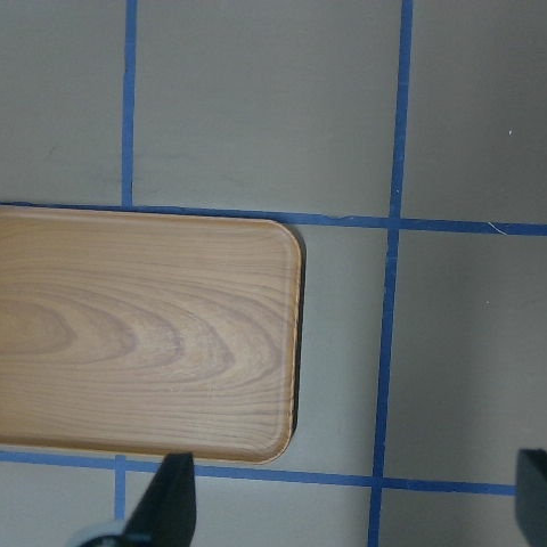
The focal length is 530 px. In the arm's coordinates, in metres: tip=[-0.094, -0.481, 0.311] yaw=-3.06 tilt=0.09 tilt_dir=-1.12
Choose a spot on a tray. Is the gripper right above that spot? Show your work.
Tray: at (123, 331)
Going straight down, the gripper lands at: (339, 327)
Gap right in the image ≈ -0.201 m
Gap up in the image ≈ -0.001 m
Image right, in the arm's axes = (cos(yaw), sin(yaw)) = (cos(-3.06), sin(-3.06)) = (-0.997, -0.082)
Image up, in the arm's axes = (-sin(yaw), cos(yaw)) = (0.082, -0.997)
Move = gap right × image right + gap up × image up = -0.201 × (-0.997, -0.082) + (-0.001) × (0.082, -0.997) = (0.200, 0.017) m
New position = tip + move = (-0.094, -0.481) + (0.200, 0.017) = (0.106, -0.464) m
Length of the move = √(0.200² + 0.017²) = 0.201 m
Lined up (within 0.02 m)? 0.201 ≥ 0.02, so no
